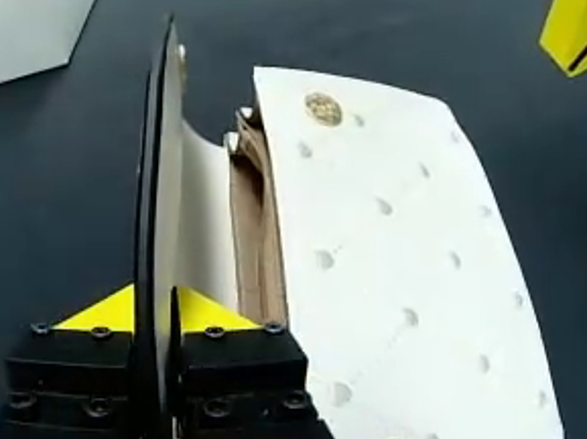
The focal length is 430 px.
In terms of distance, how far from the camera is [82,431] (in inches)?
2.56

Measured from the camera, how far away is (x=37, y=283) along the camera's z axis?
0.27 metres

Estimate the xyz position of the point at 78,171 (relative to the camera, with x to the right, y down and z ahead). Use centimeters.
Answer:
(-17.4, -3.6, 31.7)

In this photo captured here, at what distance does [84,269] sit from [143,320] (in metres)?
0.21

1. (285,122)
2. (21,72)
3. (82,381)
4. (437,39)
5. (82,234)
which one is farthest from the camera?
(21,72)

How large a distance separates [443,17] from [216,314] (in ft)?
1.20

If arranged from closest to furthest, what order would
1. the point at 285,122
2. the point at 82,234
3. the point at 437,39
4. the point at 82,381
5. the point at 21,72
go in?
the point at 82,381
the point at 285,122
the point at 82,234
the point at 437,39
the point at 21,72

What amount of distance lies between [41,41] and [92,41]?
64mm

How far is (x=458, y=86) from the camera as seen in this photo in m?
0.32

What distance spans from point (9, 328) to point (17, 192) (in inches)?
5.07

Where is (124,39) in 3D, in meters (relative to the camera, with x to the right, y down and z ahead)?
(-0.176, -0.193, 0.406)

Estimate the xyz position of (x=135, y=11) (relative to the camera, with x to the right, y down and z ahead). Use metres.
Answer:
(-0.176, -0.242, 0.432)

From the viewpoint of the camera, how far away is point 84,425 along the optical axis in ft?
0.22

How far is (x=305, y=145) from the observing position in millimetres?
174

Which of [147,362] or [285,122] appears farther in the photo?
[285,122]

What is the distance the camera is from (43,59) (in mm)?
383

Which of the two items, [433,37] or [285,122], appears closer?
[285,122]

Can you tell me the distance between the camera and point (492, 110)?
0.30 meters

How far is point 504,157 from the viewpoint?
0.28 metres

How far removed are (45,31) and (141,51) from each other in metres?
0.11

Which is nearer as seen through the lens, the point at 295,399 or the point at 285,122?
the point at 295,399

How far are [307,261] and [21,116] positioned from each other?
1.216 feet

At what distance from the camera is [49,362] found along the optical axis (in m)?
0.07
